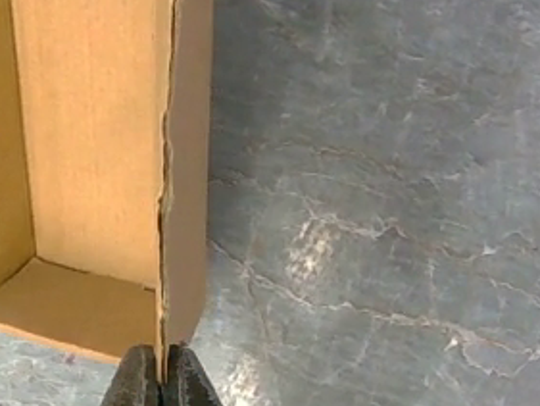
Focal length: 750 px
how about the point at column 277, row 58, is it farther than 87 centimeters from the camera
[a] No [b] Yes
Answer:
a
how about the point at column 20, row 139, is it farther than 21 centimeters from the camera
[a] Yes [b] No
Answer:
a
how about the point at column 114, row 312, is it farther than 50 centimeters from the camera
[a] No [b] Yes
Answer:
a
